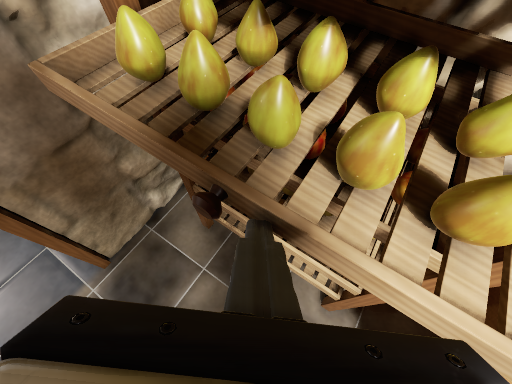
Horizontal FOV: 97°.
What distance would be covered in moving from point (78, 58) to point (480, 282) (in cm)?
51.9

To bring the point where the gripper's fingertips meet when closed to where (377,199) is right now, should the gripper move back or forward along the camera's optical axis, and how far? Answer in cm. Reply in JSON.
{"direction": "forward", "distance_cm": 3.2}

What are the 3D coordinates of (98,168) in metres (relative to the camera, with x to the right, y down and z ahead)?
(-0.523, -0.078, 0.752)

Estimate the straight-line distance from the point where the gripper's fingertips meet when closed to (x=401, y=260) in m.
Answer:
0.133

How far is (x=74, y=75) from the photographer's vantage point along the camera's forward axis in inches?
12.29

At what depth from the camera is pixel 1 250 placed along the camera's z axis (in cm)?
102.4

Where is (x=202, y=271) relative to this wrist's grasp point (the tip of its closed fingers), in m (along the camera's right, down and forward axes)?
(-0.239, 0.316, 0.800)

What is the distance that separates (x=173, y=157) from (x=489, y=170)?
0.352 metres

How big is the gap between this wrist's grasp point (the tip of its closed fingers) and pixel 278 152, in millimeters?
105

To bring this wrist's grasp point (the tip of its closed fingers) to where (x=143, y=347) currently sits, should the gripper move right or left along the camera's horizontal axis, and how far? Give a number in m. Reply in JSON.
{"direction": "left", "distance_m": 0.030}

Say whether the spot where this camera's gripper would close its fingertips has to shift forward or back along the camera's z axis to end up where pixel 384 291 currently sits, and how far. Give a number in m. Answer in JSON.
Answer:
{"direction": "back", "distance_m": 0.032}

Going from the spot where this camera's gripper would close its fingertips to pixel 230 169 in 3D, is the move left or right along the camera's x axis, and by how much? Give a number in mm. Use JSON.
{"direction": "left", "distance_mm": 30}

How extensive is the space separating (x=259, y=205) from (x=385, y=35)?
1.415 feet

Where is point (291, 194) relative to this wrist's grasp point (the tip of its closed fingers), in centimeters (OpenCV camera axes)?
(8.8, -3.0, 36.7)

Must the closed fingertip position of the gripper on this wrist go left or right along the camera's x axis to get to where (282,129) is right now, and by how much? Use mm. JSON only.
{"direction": "right", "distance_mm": 24}

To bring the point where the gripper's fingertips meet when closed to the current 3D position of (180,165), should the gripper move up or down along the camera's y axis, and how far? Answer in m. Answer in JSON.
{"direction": "up", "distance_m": 0.063}

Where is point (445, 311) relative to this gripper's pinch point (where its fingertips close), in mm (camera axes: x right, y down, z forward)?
(126, 44, -53)

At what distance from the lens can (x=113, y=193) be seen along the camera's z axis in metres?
0.857

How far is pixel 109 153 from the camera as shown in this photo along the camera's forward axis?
29.96 inches

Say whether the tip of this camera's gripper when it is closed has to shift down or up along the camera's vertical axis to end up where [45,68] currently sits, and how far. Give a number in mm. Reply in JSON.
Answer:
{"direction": "up", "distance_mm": 184}
